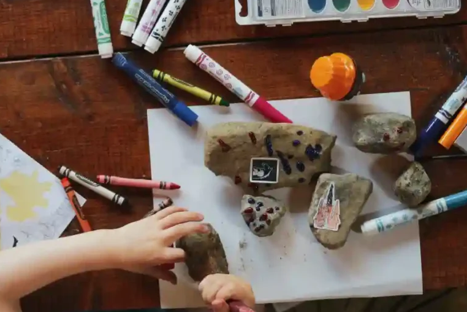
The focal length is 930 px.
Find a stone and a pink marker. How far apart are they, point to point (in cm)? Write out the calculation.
Stone: pixel (268, 144), depth ≈ 94.1 cm
Pink marker: pixel (234, 85), depth ≈ 95.8 cm
Difference across the image ≈ 6.9 cm
Depth difference = 95.8 - 94.1 = 1.7 cm
Distance = √(difference across the image² + depth difference²) = √(6.9² + 1.7²) = 7.1 cm
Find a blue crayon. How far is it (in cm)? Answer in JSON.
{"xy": [155, 89], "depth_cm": 95.9}
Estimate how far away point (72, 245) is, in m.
0.933
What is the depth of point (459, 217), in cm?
96.7
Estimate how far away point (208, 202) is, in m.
0.974
